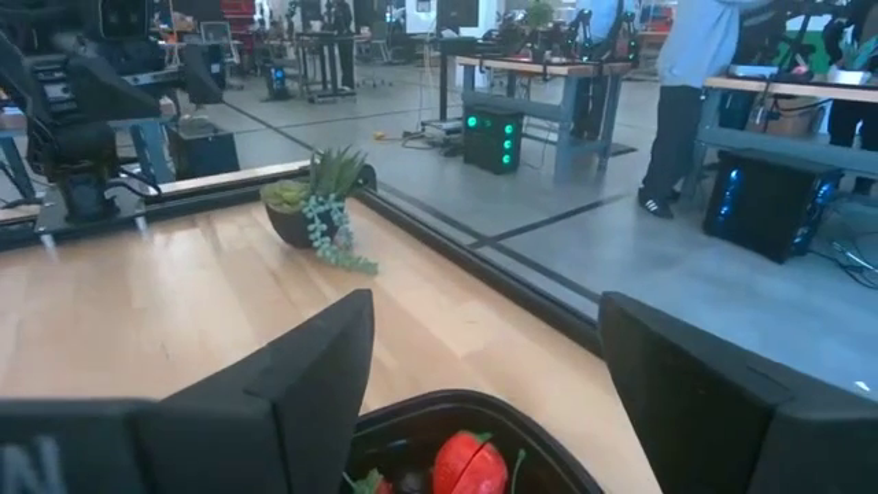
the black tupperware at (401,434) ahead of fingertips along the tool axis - 12 cm
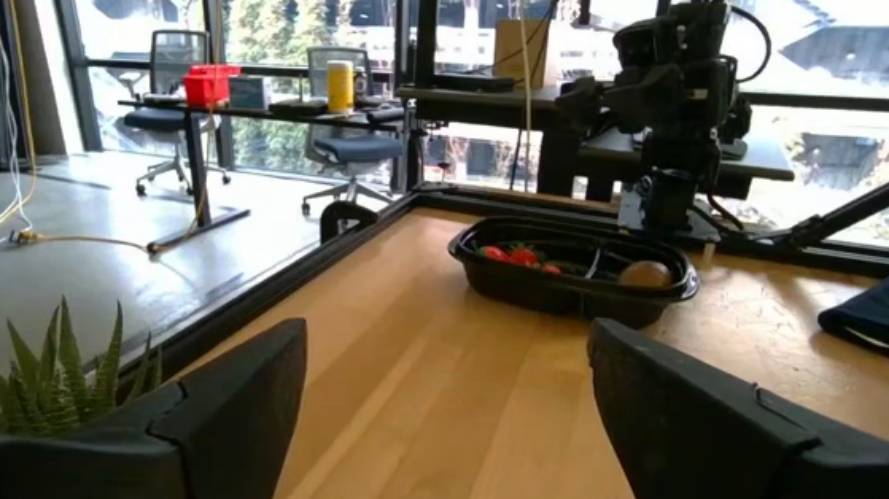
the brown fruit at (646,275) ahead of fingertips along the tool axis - 35 cm
